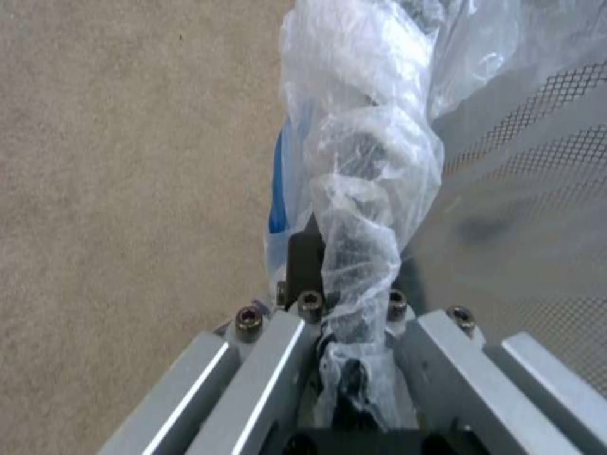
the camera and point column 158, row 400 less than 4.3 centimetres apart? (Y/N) N
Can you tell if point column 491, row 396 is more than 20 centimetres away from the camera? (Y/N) N
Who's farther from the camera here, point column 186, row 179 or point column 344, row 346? point column 186, row 179
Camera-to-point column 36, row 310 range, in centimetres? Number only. 35
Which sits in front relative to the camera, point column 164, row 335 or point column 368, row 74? point column 368, row 74
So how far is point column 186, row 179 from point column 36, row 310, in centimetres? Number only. 21
